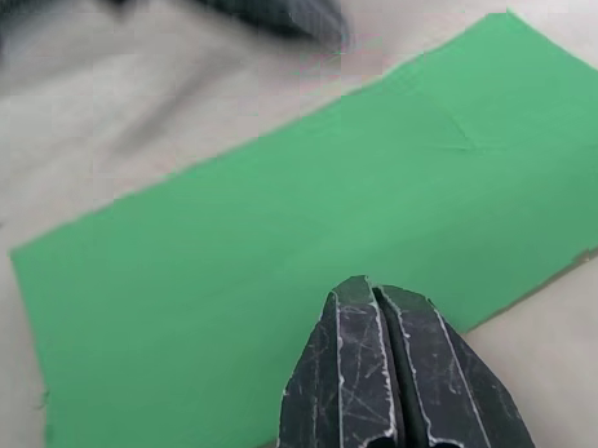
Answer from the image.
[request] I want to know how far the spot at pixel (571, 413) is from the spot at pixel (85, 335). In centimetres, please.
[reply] They're about 10.3 centimetres apart.
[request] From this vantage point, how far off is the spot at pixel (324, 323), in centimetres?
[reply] 7.6 centimetres or so.
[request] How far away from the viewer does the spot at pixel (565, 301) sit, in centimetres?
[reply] Around 9.9 centimetres.
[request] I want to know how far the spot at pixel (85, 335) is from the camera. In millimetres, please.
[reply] Looks like 118 millimetres.
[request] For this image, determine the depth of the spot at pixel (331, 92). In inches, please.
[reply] Around 6.2 inches.
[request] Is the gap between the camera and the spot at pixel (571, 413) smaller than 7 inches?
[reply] Yes.
